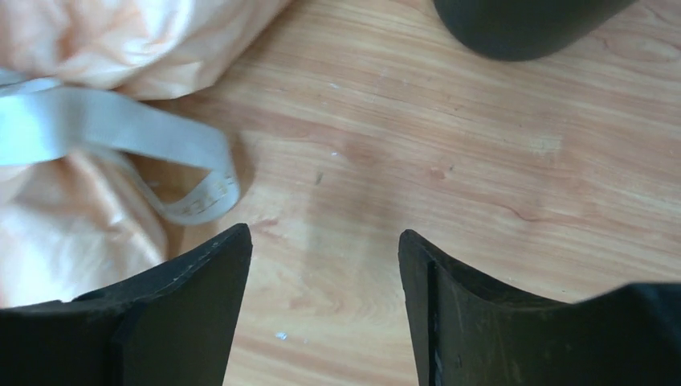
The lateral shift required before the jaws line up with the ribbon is 11 cm to the left.
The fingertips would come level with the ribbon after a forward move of 3 cm.
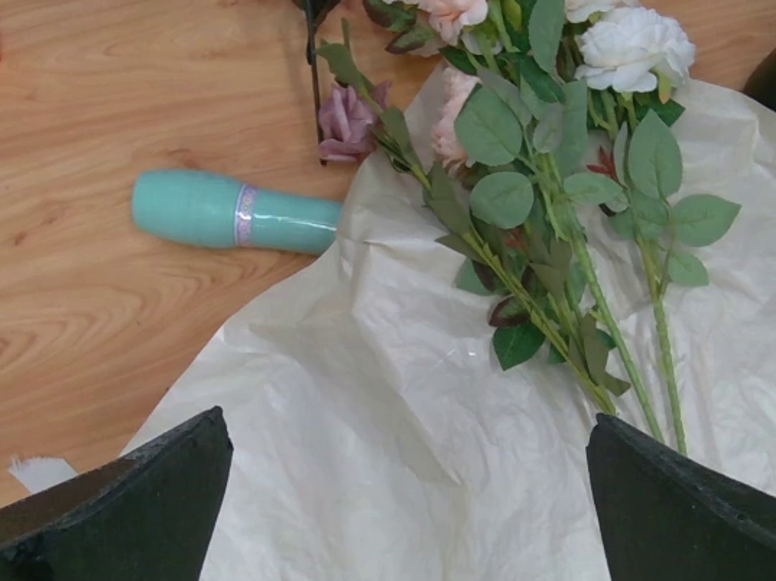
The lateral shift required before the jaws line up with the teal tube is 12 cm to the left.
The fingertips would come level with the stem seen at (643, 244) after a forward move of 20 cm.
